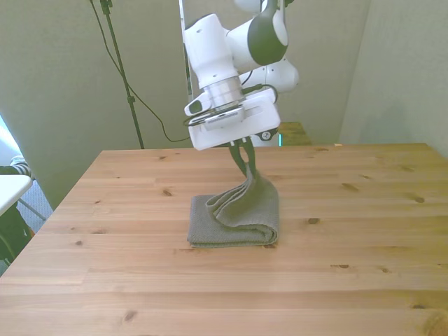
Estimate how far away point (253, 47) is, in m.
0.553
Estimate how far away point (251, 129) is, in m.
0.589
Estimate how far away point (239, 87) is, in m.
0.569
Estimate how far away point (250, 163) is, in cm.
62.2
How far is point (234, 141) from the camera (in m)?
0.615
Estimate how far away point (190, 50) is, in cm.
54.4
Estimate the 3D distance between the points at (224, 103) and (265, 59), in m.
0.125
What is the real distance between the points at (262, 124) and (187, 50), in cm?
21.3
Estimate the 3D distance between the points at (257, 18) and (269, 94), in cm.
14.7
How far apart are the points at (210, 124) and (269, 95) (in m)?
0.140
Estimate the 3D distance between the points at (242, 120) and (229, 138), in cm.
5.0
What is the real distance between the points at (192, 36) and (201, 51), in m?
0.034
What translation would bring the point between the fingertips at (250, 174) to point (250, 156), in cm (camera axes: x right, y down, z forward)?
-0.1, -4.1, -2.6
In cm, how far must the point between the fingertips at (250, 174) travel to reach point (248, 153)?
5.5
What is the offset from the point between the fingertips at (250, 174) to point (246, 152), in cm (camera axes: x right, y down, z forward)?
-1.0, -5.1, -2.8
